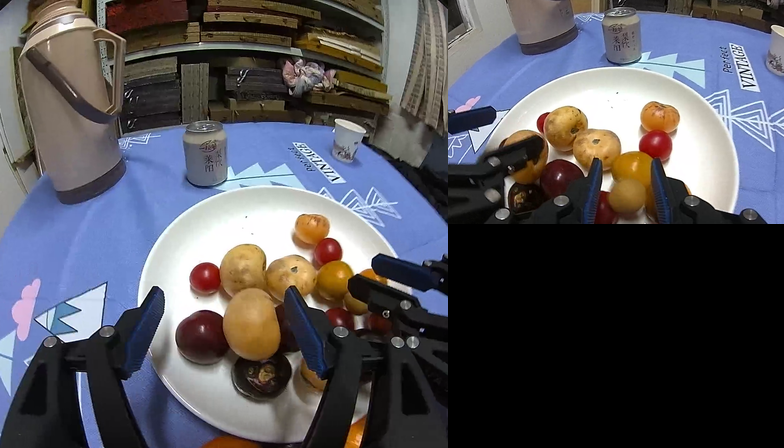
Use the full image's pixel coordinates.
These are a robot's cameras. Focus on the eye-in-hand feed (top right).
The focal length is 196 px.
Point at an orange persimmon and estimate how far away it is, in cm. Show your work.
Location: (659, 116)
Edges: (640, 115), (679, 118)
Span in pixels = √((679 − 640)² + (118 − 115)²) = 39 px
Real span ≈ 4.1 cm
Depth = focal length × real span / span in pixels = 196 × 4.1 / 39 = 20.6 cm
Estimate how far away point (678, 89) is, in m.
0.223
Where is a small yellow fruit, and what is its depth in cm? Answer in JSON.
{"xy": [627, 196], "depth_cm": 12.7}
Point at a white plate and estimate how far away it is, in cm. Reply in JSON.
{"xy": [693, 104], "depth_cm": 20.9}
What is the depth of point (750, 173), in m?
0.172
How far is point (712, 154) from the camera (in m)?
0.174
